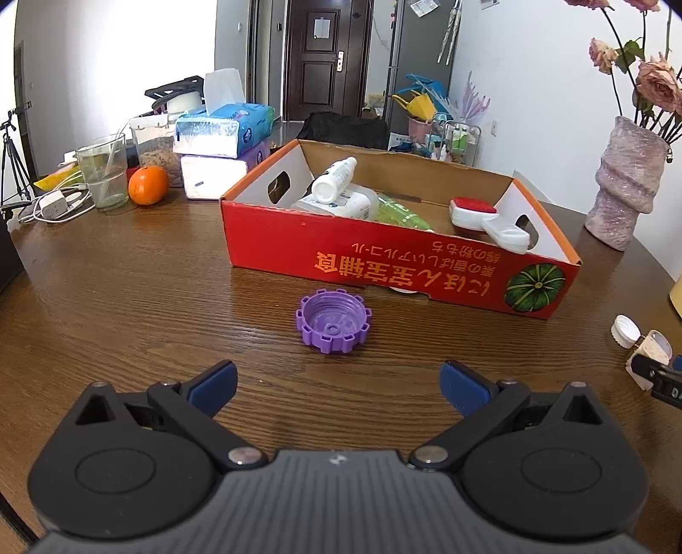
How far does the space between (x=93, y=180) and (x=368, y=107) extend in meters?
4.322

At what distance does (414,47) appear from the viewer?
86.55 inches

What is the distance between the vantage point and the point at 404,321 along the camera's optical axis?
261 mm

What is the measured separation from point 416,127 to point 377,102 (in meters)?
1.753

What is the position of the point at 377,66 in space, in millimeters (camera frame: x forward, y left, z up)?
(3636, -514, 3008)

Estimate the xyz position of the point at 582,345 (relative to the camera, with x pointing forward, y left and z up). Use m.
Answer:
(0.247, -0.244, -0.061)

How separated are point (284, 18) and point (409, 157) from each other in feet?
14.947

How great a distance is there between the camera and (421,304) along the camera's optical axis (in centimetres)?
27.9

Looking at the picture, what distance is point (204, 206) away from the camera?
0.400 metres

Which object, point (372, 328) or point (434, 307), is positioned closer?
point (372, 328)

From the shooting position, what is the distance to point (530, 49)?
3.349 feet

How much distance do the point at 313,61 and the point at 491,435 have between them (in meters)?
4.783

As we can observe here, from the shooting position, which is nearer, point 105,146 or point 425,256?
point 425,256

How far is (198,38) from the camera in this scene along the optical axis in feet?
5.907

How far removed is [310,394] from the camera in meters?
0.202

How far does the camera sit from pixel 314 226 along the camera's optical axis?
0.251m

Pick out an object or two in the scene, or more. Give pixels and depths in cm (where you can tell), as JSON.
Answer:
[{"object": "purple ridged cap", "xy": [334, 321], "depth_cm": 24.3}, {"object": "red-and-white brush", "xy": [486, 214], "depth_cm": 30.8}, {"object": "glass", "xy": [102, 170]}, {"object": "red cardboard box", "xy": [383, 272], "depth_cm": 27.1}]

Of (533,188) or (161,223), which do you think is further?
(533,188)
